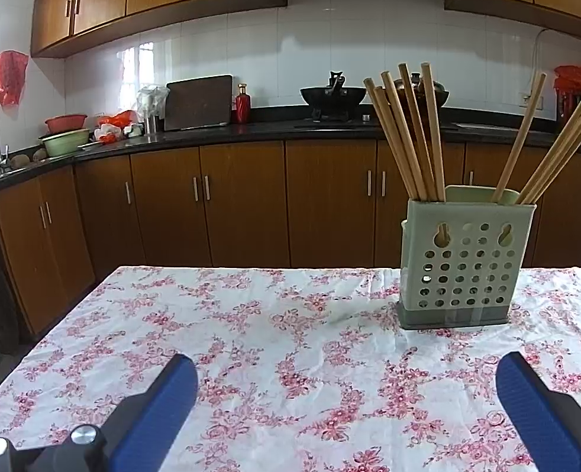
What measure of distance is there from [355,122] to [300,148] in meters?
0.273

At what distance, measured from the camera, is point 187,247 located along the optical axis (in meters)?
1.636

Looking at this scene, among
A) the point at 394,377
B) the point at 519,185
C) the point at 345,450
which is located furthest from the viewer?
the point at 519,185

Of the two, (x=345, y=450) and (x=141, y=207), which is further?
(x=141, y=207)

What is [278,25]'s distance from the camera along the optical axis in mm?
1752

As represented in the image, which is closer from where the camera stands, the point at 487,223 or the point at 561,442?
the point at 561,442

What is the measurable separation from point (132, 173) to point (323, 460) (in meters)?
1.600

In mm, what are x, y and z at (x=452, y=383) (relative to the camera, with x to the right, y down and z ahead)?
(135, 125, 267)

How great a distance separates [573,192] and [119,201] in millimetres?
2116

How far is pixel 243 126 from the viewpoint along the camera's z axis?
5.599ft

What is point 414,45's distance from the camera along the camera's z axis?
167.5cm

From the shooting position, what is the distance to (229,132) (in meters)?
1.532

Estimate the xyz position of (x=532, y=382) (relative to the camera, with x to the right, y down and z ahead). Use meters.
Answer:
(0.066, 0.041, 0.079)

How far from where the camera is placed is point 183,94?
1.892m

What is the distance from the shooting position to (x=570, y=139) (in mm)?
239

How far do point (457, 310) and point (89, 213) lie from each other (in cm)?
180.5

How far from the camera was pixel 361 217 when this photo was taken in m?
1.472

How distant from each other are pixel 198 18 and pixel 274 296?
1957 millimetres

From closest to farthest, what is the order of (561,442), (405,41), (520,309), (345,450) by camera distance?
1. (561,442)
2. (345,450)
3. (520,309)
4. (405,41)

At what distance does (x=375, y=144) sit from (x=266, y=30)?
99.5 cm

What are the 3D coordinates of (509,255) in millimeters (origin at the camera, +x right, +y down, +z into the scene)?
(215, 17, 312)

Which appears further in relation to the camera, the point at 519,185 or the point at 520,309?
the point at 519,185

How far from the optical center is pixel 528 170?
1.288m
